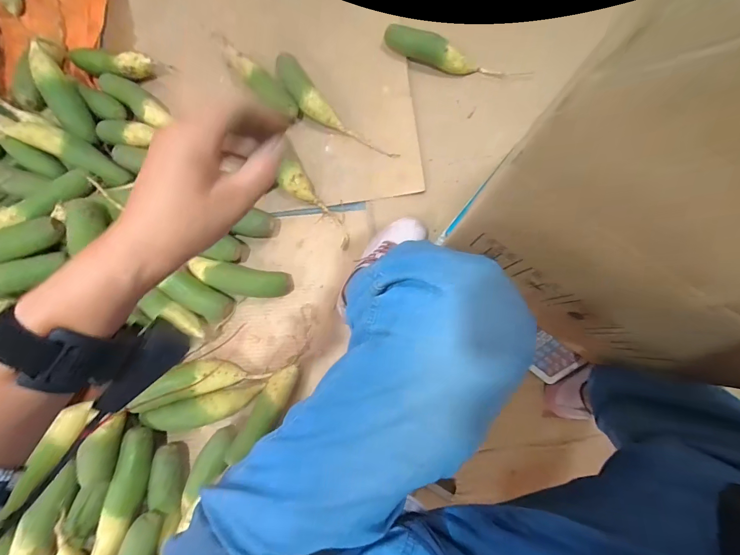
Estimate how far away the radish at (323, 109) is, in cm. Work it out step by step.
Endpoints: (278, 54), (389, 157)
True size ~ 31.7 cm
Apparent size = sqrt((389 - 278)**2 + (157 - 54)**2) = 151 px
Focal length ~ 340 px
Depth = focal length * true size / apparent size = 340 * 31.7 / 151 = 71.4 cm
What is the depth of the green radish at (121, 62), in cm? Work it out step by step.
Endpoints: (68, 58), (175, 70)
True size ~ 23.3 cm
Apparent size = sqrt((175 - 68)**2 + (70 - 58)**2) = 108 px
Depth = focal length * true size / apparent size = 340 * 23.3 / 108 = 73.4 cm
